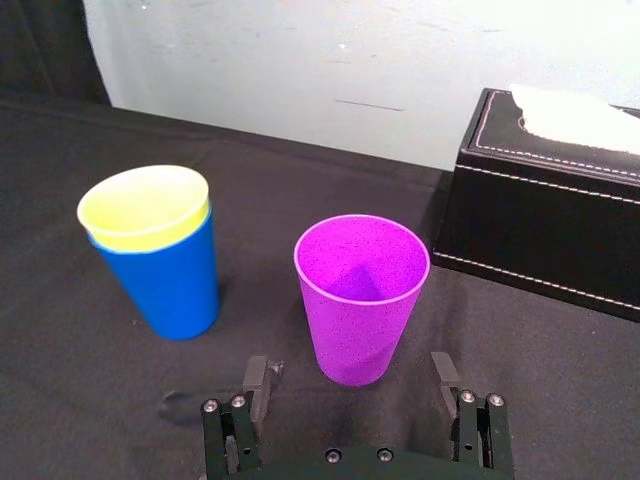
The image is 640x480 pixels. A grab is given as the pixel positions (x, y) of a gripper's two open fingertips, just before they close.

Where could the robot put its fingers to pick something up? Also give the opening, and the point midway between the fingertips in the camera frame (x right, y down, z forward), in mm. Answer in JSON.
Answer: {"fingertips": [[76, 264], [232, 219]], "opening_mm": 85, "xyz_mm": [-92, -3, 219]}

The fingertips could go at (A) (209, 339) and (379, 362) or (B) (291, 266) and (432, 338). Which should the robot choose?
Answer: B

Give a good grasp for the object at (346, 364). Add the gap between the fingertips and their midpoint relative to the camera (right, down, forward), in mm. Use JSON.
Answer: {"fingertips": [[276, 289], [440, 305]], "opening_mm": 85, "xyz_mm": [17, 26, 205]}

